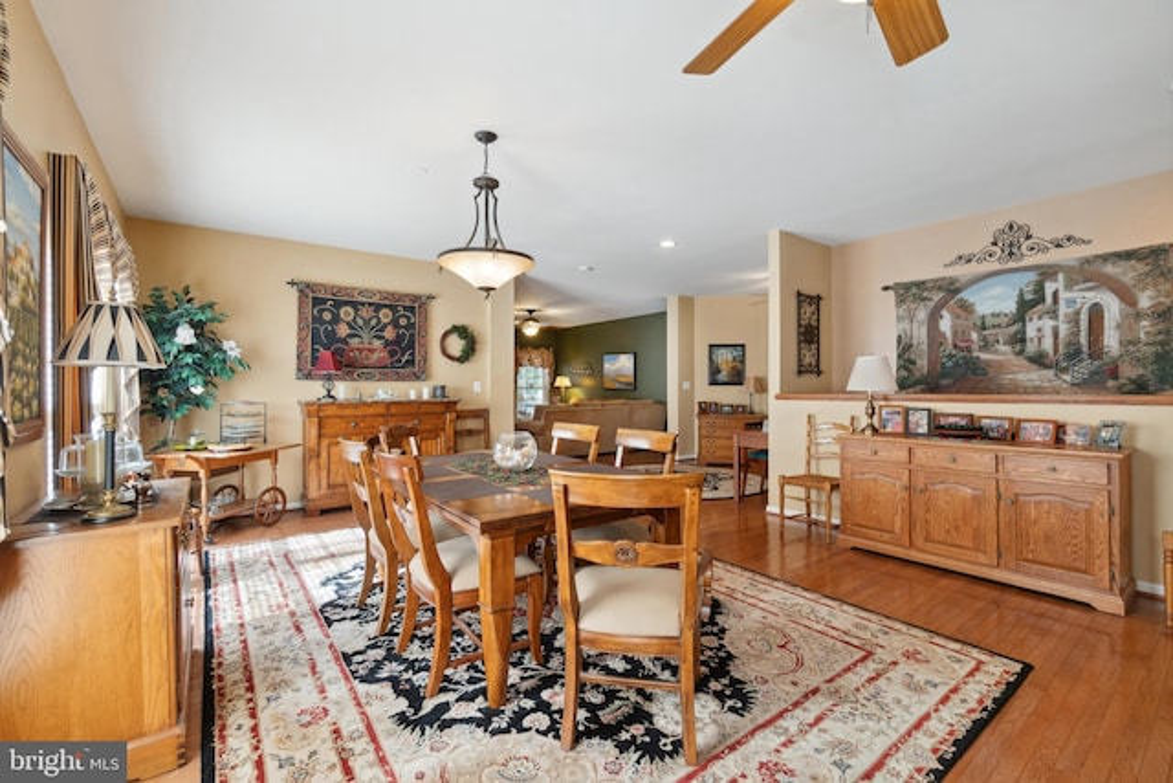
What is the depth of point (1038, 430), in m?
3.326
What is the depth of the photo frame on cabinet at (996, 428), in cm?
349.6
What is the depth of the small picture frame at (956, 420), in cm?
372.1
